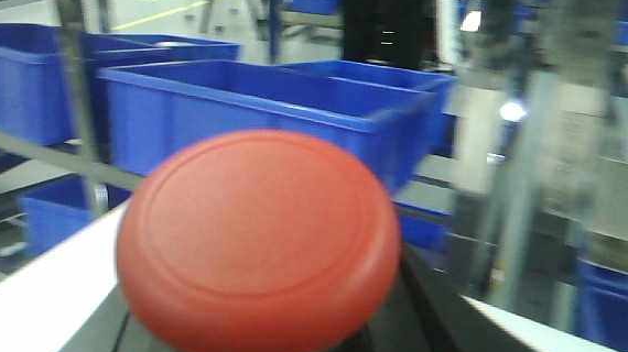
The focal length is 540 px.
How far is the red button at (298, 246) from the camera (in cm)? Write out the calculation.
Physical size ≈ 4.1 cm
Edges: (117, 246), (399, 246)
Size in pixels = 399 - 117 = 282 px
Depth = focal length × physical size / size in pixels = 540 × 4.1 / 282 = 7.9 cm
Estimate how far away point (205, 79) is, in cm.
109.7
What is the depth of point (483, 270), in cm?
69.2
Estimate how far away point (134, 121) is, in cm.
88.1
